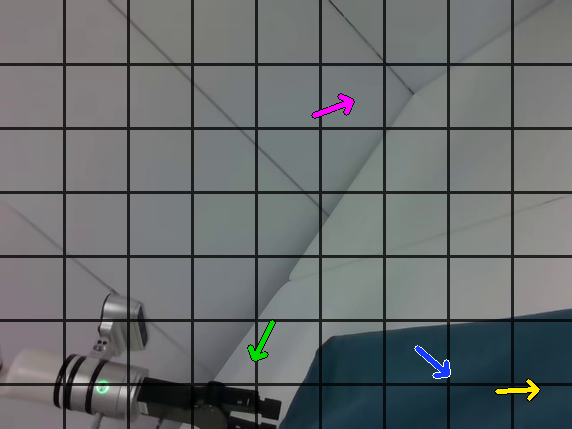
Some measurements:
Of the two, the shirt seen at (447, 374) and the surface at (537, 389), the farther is the shirt seen at (447, 374).
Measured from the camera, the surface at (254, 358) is 32.9 inches away.
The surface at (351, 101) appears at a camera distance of 48.7 inches.
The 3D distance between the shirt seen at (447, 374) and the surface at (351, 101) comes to 34.9 inches.
